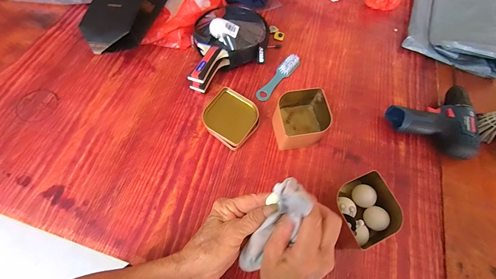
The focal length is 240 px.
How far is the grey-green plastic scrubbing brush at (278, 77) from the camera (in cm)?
53.1
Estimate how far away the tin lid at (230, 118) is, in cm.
47.0
